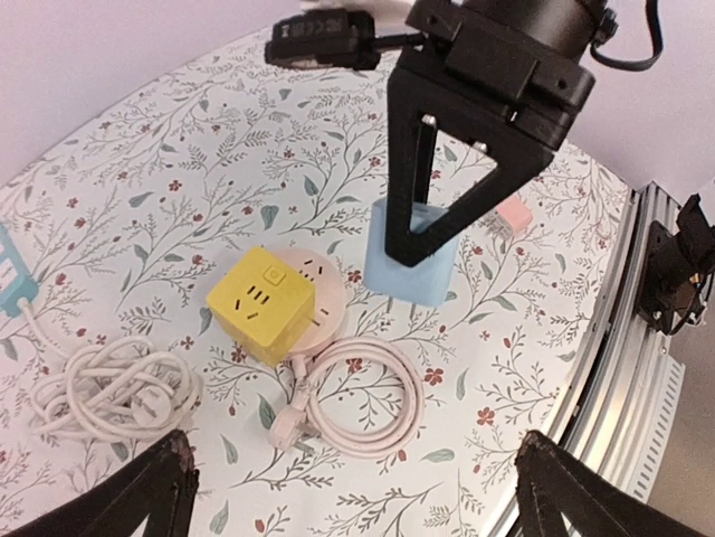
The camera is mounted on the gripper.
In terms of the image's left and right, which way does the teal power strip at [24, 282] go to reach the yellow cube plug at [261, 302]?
right
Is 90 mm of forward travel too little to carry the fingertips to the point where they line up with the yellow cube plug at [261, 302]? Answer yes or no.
yes
